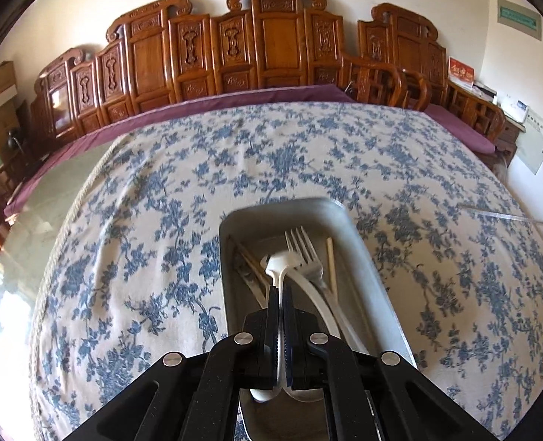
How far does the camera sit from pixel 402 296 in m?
0.202

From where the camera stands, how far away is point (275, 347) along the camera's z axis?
7.7 cm

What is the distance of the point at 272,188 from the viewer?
0.320 m

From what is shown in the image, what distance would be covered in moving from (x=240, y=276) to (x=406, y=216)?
235 mm

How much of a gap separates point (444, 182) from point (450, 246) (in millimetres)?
165

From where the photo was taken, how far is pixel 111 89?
0.911 meters

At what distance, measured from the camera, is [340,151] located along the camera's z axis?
39.1cm

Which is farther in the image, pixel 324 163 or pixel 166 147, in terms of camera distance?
pixel 166 147

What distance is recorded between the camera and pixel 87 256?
0.826 feet

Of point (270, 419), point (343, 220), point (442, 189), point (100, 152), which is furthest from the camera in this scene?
point (100, 152)

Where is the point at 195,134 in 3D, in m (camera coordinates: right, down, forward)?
(-0.169, -0.192, 0.461)

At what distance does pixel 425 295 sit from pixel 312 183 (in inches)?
8.45

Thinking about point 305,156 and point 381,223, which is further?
point 305,156

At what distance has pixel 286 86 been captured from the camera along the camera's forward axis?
107.5cm

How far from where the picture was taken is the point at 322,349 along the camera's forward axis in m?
0.069

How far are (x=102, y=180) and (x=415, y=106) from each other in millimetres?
1041

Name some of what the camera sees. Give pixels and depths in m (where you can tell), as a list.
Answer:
- white fork (305, 252): 0.232 m
- white plastic spoon (281, 266)
- grey metal tray (370, 274): 0.173 m

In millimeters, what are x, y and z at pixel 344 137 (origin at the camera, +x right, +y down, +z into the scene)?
(145, -171, 428)
